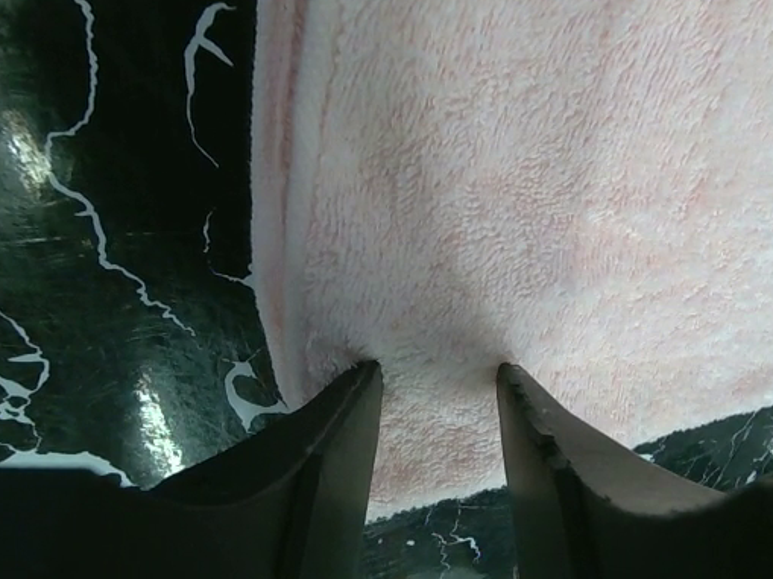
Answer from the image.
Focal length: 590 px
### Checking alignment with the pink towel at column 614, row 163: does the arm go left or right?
right

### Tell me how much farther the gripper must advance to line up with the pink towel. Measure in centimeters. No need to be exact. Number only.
3

